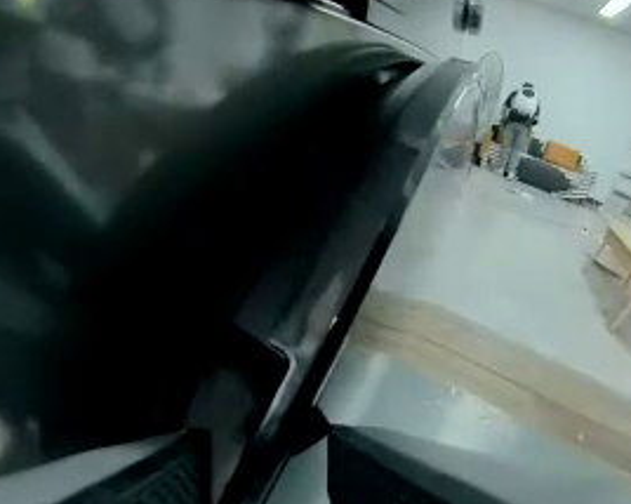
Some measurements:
- Is the separation between the point at column 505, row 163 and the camera under 4 m?
- no
- is the point at column 589, row 175 nearer to camera compared to the point at column 481, row 272
- no
- please estimate depth for the point at column 495, row 177
Answer in a sentence.
- The camera depth at the point at column 495, row 177 is 4.91 m.
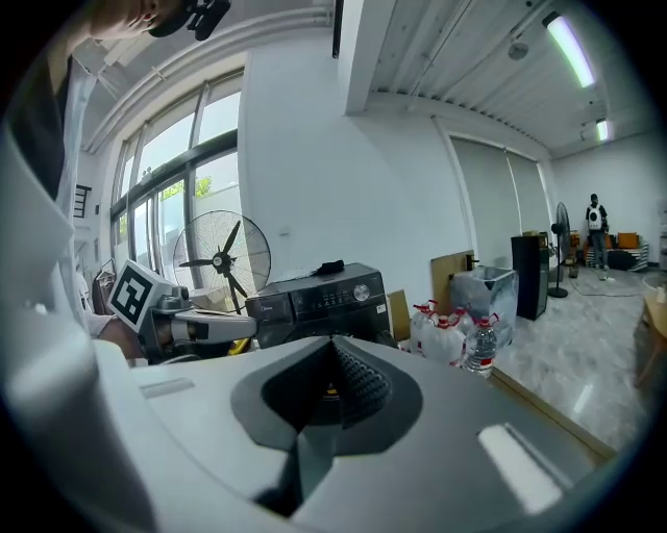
- Is the separation between the point at column 330, row 224 and the camera under 2 m?
- yes
- is the point at column 364, row 294 nearer to camera compared to the point at column 441, row 170
- yes
- please estimate depth for the point at column 352, row 279
Answer in a sentence.
- The camera depth at the point at column 352, row 279 is 0.63 m.
